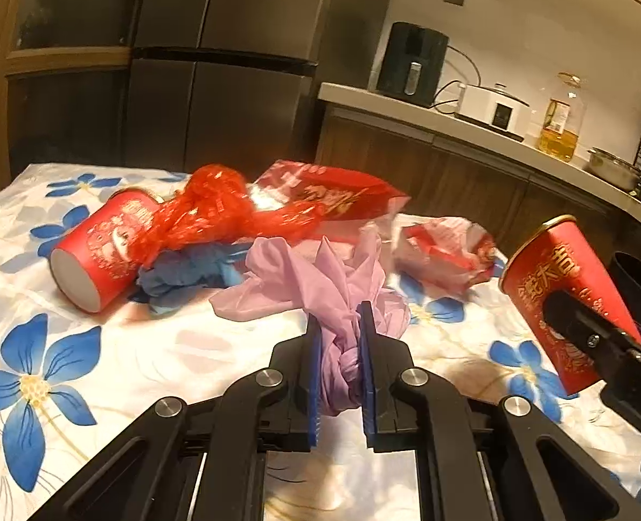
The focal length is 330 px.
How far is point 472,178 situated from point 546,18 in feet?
3.099

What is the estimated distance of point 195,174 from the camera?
22.1 centimetres

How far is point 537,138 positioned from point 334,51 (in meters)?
0.923

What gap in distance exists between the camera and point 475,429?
64 mm

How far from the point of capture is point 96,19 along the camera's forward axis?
73.6 cm

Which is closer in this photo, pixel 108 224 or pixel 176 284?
pixel 108 224

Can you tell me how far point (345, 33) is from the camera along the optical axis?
83.7 cm

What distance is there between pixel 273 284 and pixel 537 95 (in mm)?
1465

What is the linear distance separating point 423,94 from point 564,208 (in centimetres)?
61.8

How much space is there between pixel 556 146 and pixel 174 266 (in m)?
1.271

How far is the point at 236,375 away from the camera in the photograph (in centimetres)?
18.9

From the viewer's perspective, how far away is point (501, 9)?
0.935 meters

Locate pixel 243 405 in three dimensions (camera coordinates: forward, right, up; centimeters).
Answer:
(6.9, -1.8, -3.3)

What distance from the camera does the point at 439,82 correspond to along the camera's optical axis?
3.802 feet

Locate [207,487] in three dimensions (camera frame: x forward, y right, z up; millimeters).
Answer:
(45, -20, -39)

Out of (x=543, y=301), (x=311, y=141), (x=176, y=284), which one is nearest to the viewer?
(x=543, y=301)

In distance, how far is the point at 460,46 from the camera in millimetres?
1076

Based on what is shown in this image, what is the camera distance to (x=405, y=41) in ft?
3.150

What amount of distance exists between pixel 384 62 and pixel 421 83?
16.3cm

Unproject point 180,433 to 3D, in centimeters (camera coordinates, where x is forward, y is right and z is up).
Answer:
(6.0, -3.0, -3.8)

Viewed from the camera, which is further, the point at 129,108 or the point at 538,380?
the point at 129,108

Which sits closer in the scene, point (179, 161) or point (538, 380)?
point (538, 380)

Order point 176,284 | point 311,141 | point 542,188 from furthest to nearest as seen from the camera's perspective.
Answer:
point 311,141 → point 542,188 → point 176,284
